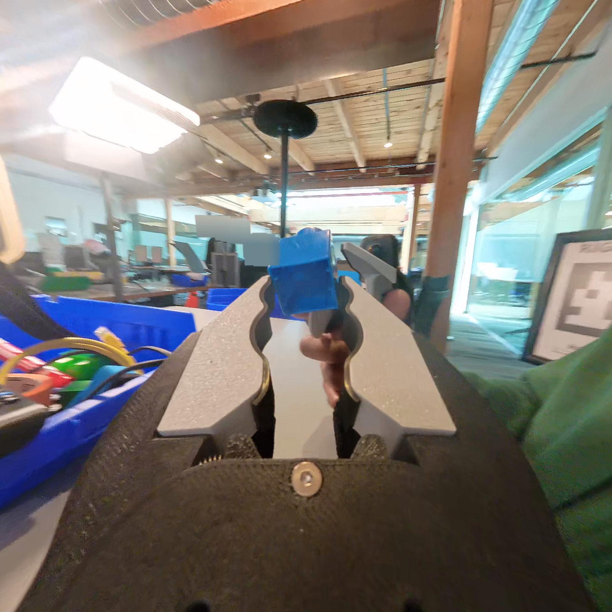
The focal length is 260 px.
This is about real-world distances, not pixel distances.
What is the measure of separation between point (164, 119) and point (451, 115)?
1.641 m

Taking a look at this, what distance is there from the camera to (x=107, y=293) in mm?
1878

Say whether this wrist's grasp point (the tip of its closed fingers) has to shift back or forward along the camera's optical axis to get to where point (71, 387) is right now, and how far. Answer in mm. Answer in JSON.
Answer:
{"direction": "forward", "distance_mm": 117}

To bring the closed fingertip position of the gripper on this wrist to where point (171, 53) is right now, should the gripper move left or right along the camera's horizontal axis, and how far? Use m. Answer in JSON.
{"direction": "left", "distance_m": 1.180}

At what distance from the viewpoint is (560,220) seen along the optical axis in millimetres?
2750

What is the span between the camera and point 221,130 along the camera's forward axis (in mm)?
4736

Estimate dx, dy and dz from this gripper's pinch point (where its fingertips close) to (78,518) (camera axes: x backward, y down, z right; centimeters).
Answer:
(10.4, 5.6, -4.3)

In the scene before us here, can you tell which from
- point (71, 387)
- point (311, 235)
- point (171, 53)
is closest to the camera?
point (311, 235)

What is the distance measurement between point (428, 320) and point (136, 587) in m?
1.648

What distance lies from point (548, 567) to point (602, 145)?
345.7cm

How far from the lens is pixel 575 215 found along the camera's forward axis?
2.524 m

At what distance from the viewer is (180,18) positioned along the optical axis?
6.768ft

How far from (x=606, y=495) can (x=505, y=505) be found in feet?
0.688

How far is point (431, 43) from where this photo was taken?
164.6cm

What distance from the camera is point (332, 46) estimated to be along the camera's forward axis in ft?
6.177

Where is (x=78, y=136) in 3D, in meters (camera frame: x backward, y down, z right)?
(-0.621, -0.409, -0.551)

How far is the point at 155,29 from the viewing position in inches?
85.69

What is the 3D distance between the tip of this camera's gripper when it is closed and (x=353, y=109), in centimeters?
493.0

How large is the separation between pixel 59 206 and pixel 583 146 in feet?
24.822

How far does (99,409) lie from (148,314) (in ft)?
0.501

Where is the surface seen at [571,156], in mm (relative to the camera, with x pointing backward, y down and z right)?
(-2705, -1577, 2803)

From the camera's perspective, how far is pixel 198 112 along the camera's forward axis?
4.105 metres

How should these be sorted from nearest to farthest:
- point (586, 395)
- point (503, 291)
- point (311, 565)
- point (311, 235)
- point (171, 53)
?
1. point (311, 565)
2. point (311, 235)
3. point (586, 395)
4. point (171, 53)
5. point (503, 291)

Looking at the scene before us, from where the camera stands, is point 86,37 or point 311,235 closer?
point 311,235

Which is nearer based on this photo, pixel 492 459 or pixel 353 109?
pixel 492 459

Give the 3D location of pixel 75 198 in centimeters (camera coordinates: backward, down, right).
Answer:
(-486.0, -203.6, -437.1)

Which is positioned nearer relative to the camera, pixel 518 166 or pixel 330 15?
pixel 330 15
